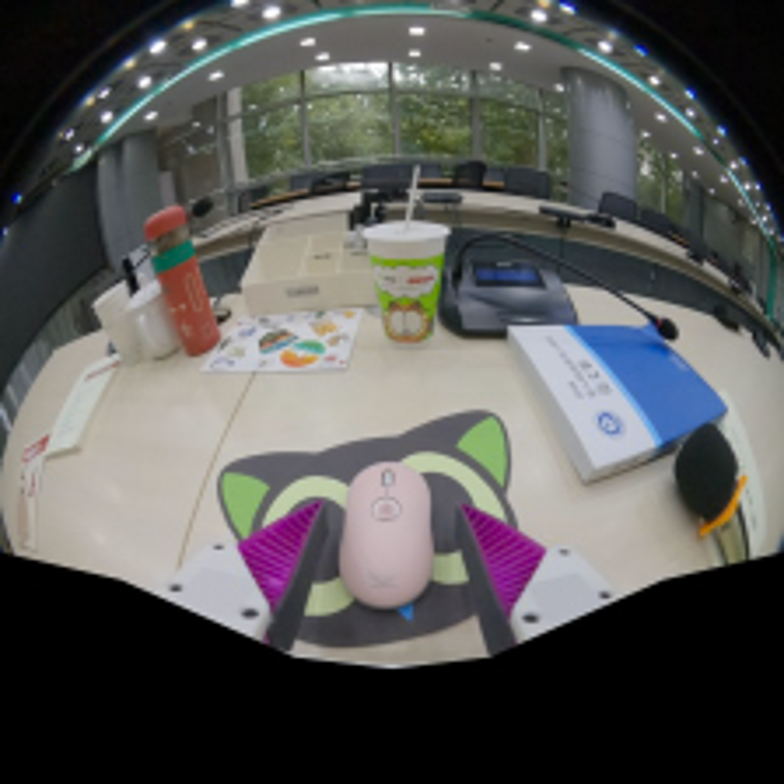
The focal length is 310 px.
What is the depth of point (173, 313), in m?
0.334
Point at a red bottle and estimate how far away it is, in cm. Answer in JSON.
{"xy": [180, 278], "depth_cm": 30.9}
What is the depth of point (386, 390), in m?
0.308
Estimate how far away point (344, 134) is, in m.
3.413
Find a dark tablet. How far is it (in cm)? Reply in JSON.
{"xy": [512, 288], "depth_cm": 38.2}
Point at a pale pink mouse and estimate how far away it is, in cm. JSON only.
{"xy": [386, 533], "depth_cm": 16.6}
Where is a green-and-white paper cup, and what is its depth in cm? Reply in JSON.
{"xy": [407, 281], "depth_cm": 29.4}
